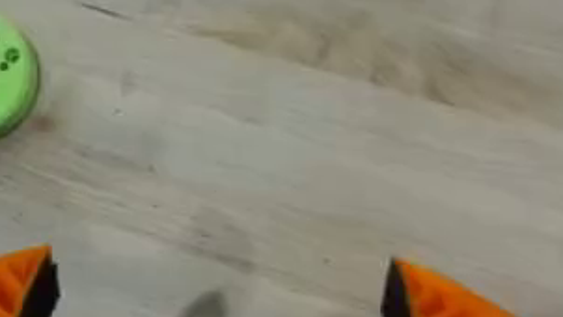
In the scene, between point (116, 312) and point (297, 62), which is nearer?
point (116, 312)

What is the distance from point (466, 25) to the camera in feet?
1.507

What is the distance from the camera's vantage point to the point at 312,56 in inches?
17.79

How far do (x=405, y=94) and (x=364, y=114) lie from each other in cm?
2.9

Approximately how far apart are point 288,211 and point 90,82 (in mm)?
155

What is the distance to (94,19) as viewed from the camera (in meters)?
0.455

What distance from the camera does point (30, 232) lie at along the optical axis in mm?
419

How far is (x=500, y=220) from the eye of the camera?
42.9 cm

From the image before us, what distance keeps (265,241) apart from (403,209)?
8.6 centimetres

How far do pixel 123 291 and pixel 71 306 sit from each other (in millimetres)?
34

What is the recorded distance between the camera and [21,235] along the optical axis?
418 millimetres

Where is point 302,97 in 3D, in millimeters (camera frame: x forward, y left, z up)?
(445, -13, 38)

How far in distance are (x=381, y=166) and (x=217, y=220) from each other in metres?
0.107

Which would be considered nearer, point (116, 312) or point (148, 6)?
point (116, 312)

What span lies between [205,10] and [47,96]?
0.119 metres

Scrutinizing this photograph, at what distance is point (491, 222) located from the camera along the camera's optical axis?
42.8 cm

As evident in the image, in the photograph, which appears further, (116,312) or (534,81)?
(534,81)

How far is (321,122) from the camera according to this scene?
441 millimetres

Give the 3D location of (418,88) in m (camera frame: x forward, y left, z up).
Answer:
(0.448, -0.084, 0.043)

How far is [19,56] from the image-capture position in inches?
16.79

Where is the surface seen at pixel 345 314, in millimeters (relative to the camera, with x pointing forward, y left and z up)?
(412, -38, -94)
